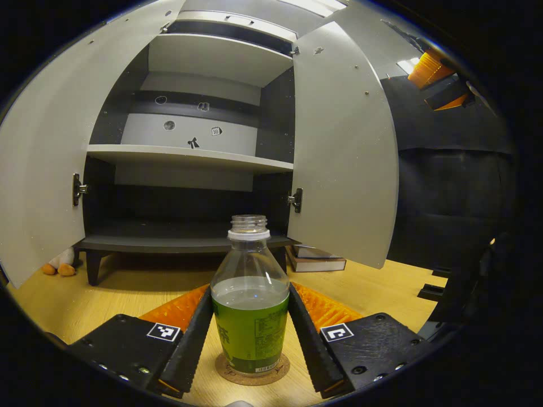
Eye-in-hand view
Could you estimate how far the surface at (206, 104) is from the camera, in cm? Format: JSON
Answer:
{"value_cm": 53.1}
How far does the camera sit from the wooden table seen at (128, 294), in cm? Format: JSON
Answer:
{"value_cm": 25.5}
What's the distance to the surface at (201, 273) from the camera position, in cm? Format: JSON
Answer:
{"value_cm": 43.3}
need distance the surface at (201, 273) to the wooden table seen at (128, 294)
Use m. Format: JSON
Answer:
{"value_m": 0.213}
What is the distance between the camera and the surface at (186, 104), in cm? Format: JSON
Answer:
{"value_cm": 49.3}
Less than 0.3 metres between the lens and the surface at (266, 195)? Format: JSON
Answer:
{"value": false}
